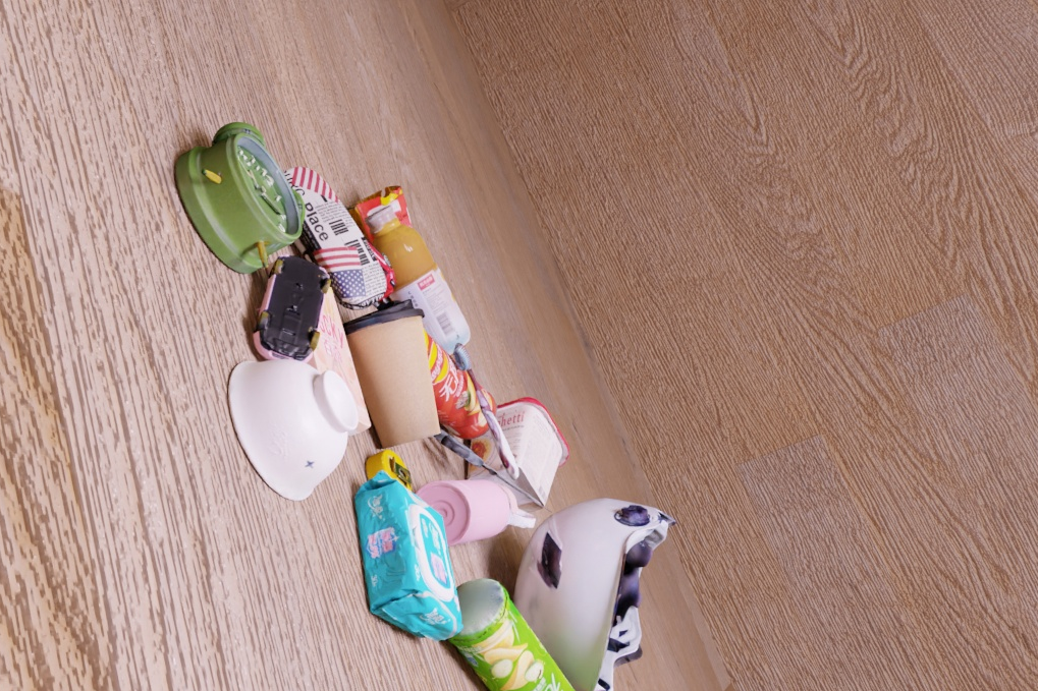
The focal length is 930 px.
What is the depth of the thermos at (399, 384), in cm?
93.2
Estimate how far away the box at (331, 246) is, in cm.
94.7
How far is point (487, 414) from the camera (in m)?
1.06
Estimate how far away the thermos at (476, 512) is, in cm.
99.1
